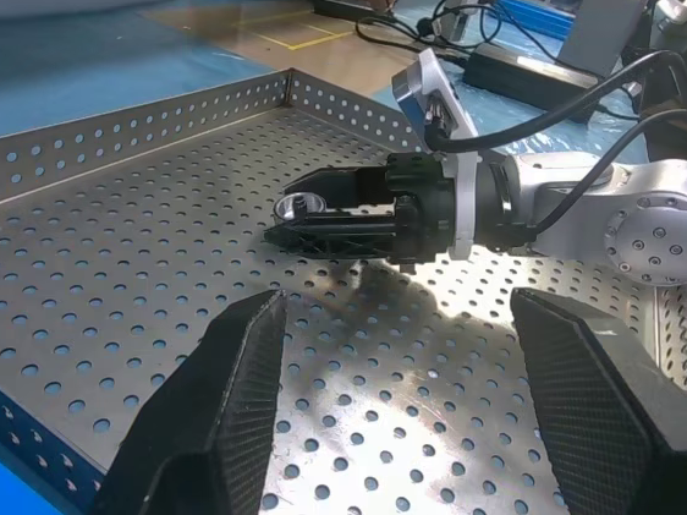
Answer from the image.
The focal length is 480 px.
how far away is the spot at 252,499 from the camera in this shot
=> about 7.3cm
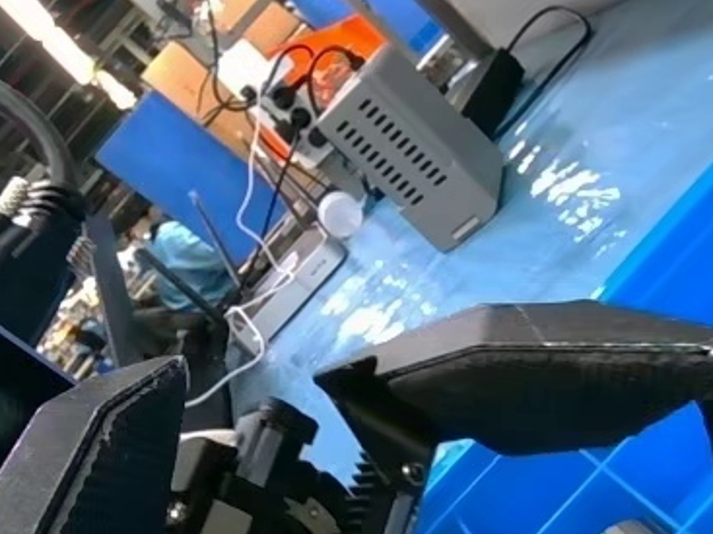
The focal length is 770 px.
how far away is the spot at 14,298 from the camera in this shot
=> about 13.7cm
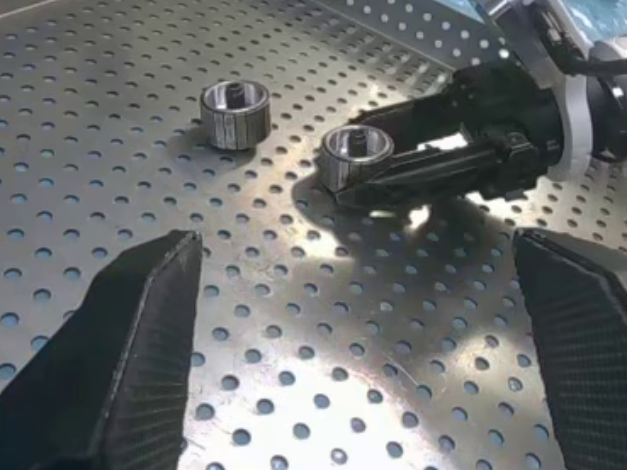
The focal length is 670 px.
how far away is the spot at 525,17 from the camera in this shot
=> about 28.6cm
